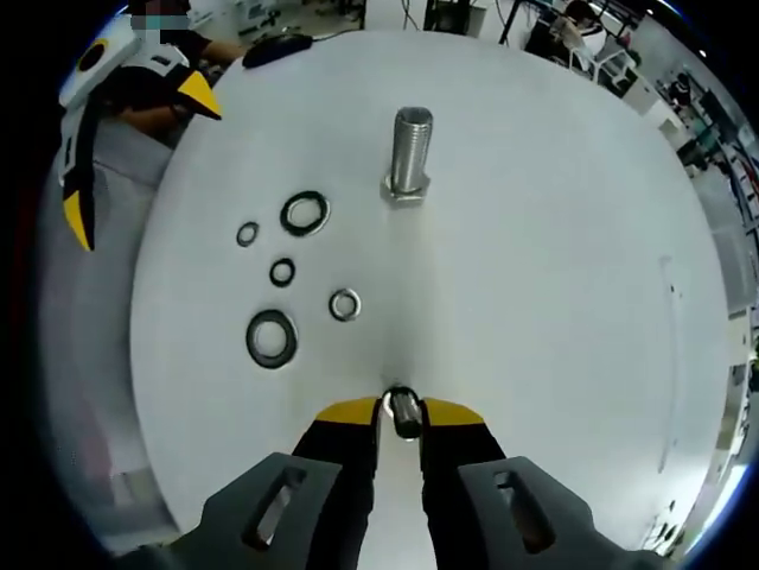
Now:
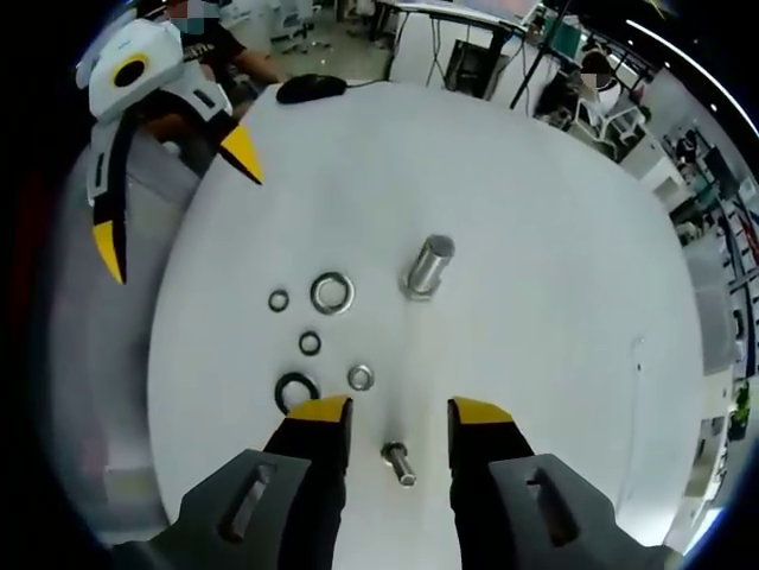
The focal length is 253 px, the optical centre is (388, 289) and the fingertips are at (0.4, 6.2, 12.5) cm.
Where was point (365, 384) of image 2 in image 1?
[350, 312]
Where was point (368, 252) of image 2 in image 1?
[343, 166]
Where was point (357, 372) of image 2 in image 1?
[340, 297]
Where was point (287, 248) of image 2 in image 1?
[256, 181]
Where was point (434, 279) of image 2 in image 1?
[420, 174]
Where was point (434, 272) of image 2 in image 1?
[416, 155]
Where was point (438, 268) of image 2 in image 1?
[419, 147]
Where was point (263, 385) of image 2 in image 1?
[235, 332]
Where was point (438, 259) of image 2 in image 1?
[415, 129]
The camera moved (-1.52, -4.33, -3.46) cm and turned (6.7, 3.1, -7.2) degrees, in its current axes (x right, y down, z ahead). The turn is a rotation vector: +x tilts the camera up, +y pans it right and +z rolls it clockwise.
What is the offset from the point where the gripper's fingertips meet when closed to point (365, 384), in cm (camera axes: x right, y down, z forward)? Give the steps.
Same point in image 1: (350, 312)
Lens distortion: too large to triangulate
Estimated depth ~ 17.7 cm
Right of the camera ~ -1.8 cm
Down from the camera ~ 7.0 cm
From the fingertips = (right, down, depth) - fingertips = (-1.8, 7.0, 17.7) - (0.4, 6.2, 12.5) = (-2.2, 0.8, 5.2) cm
Is that point where the fingertips would close? no
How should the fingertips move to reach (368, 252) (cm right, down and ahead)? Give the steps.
Same point in image 1: (343, 166)
Lens distortion: too large to triangulate
Estimated depth ~ 21.3 cm
Right of the camera = (x - centre x) * depth / focal length = (368 - 388) * 21.3 / 253 = -1.7 cm
Down from the camera = (y - centre y) * depth / focal length = (252 - 289) * 21.3 / 253 = -3.1 cm
From the fingertips = (right, down, depth) - fingertips = (-1.7, -3.1, 21.3) - (0.4, 6.2, 12.5) = (-2.1, -9.3, 8.8) cm
Is that point where the fingertips would close? no
